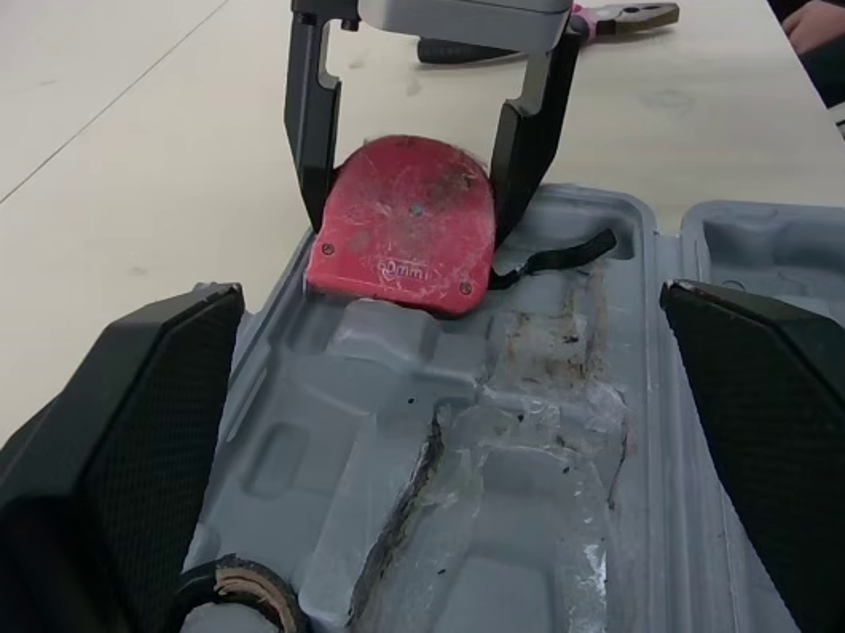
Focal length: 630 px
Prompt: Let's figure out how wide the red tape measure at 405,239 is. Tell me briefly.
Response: Looks like 5.6 cm.

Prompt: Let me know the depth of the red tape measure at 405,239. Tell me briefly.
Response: That's 20.4 cm.

